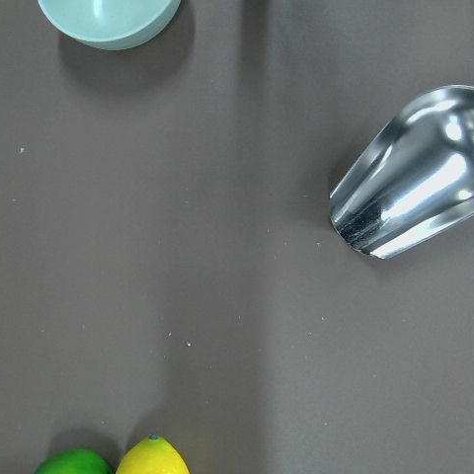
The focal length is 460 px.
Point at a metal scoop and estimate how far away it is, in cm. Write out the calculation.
Location: (446, 157)
Endpoints: (406, 105), (466, 218)
Span in the image = √((466 − 406)² + (218 − 105)²) = 128 px
Real span ≈ 9.7 cm
Depth = focal length × real span ÷ span in the image = 460 × 9.7 ÷ 128 = 34.9 cm
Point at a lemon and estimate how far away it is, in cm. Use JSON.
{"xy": [153, 456], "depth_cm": 36.3}
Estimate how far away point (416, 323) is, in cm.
37.4
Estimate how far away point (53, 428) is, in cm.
42.2
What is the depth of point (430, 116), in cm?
35.4
